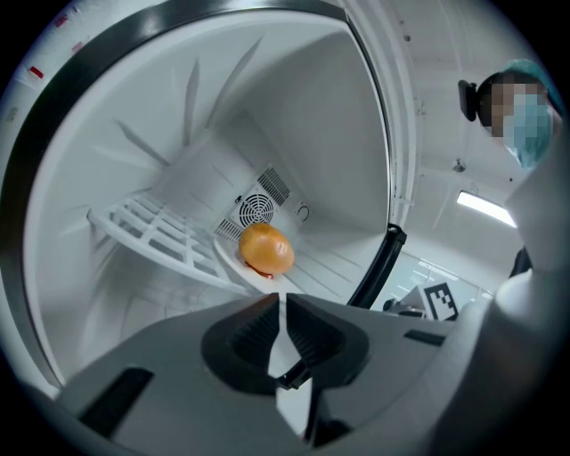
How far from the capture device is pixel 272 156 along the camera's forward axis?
0.867 ft

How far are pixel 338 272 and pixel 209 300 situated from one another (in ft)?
1.018

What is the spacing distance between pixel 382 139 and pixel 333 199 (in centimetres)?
17.9

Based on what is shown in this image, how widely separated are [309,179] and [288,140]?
0.101 metres

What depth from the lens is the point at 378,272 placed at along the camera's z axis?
0.257 m

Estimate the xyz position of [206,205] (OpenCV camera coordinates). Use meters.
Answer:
(-0.138, -0.041, 0.218)

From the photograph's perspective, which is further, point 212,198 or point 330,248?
point 330,248

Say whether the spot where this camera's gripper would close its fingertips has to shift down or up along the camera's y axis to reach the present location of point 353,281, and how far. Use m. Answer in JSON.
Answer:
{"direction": "down", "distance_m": 0.064}

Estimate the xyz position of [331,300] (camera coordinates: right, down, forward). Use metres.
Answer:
(0.104, 0.159, 0.265)

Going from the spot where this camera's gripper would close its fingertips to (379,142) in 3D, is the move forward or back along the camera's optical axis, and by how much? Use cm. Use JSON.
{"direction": "forward", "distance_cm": 2.3}

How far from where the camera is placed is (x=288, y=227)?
0.360 meters

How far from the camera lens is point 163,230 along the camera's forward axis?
94 mm

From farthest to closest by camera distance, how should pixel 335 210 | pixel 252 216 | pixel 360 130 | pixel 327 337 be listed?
1. pixel 335 210
2. pixel 252 216
3. pixel 360 130
4. pixel 327 337

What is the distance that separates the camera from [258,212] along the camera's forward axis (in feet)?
0.923

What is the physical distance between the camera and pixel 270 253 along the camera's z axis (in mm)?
158

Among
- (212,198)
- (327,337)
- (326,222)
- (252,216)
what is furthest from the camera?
(326,222)

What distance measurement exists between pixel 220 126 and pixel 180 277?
28.8 centimetres

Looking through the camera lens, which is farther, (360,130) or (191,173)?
(191,173)

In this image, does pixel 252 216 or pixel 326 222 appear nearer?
pixel 252 216

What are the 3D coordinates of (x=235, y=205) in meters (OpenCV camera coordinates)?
(-0.094, -0.045, 0.251)

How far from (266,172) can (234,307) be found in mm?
258

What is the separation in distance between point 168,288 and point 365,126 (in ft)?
1.365

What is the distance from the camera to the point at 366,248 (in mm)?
284

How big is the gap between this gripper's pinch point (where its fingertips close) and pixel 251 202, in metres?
0.204

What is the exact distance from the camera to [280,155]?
272mm

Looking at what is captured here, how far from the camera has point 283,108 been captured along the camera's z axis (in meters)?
0.166

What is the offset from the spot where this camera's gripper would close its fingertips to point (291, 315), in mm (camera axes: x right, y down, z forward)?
(-2, 16, -14)
